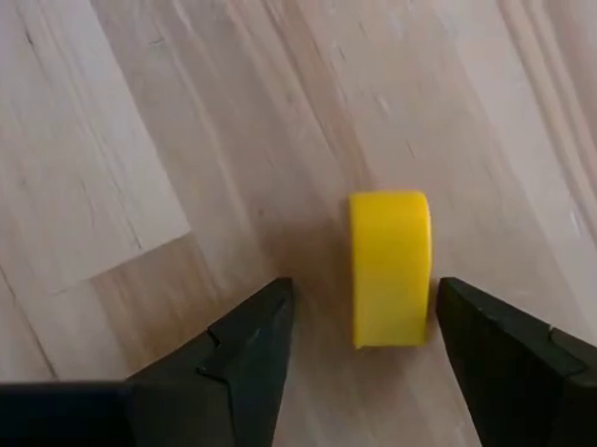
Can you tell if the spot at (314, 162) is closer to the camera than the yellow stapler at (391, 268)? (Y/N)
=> N
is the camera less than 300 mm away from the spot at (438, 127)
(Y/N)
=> Y
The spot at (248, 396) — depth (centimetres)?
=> The spot at (248, 396) sits about 6.8 cm away.
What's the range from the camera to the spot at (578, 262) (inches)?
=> Its depth is about 4.1 in.
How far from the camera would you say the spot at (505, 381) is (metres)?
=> The spot at (505, 381) sits about 0.071 m away.
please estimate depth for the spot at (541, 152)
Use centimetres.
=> It's about 10.5 cm away.
